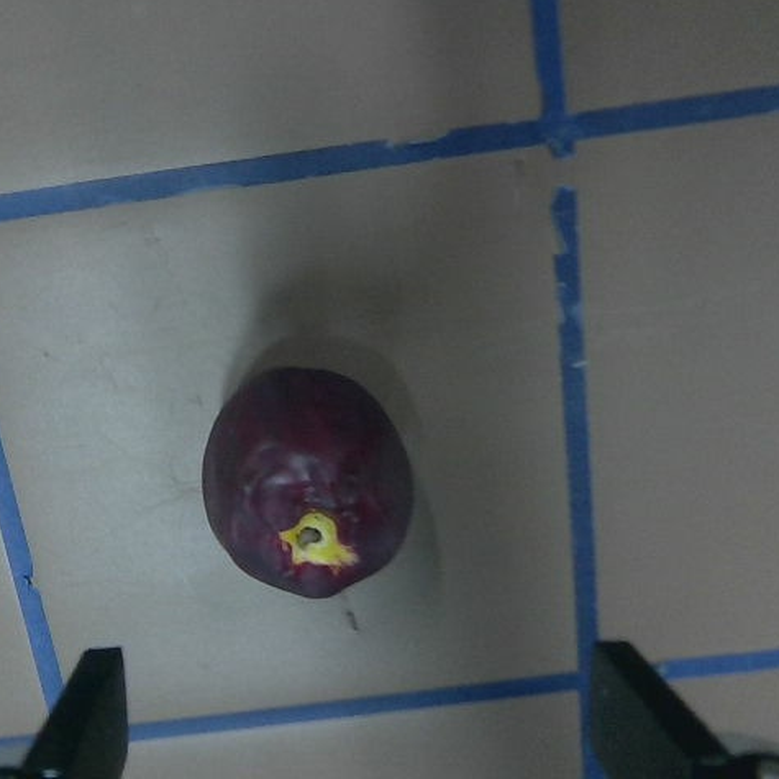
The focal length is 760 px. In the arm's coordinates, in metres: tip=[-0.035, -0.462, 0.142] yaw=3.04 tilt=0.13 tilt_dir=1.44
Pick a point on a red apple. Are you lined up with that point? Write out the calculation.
Red apple: at (305, 471)
Where the gripper would land: (334, 510)
Error right in the picture: about -0.009 m
Error up in the picture: about 0.012 m
Picture right, in the arm's axes = (cos(yaw), sin(yaw)) = (cos(3.04), sin(3.04)) = (-0.995, 0.101)
Picture up, in the arm's axes = (-sin(yaw), cos(yaw)) = (-0.101, -0.995)
Move = error right * picture right + error up * picture up = -0.009 * (-0.995, 0.101) + 0.012 * (-0.101, -0.995) = (0.008, -0.013) m
Goal = tip + move = (-0.035, -0.462) + (0.008, -0.013) = (-0.027, -0.475) m
Length of the move = sqrt(0.008^2 + (-0.013)^2) = 0.015 m
Lined up (within 0.02 m)? 0.015 < 0.02, so yes
